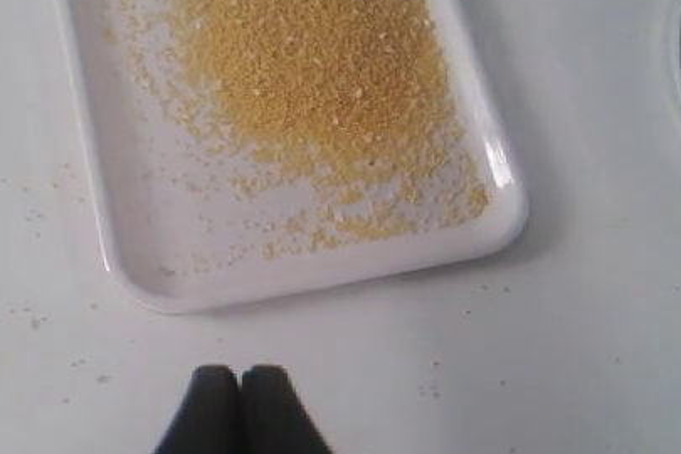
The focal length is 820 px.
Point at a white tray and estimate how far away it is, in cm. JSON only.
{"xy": [189, 251], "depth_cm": 36.4}
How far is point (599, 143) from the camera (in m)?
0.399
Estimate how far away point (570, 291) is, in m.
0.372
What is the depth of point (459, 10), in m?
0.410
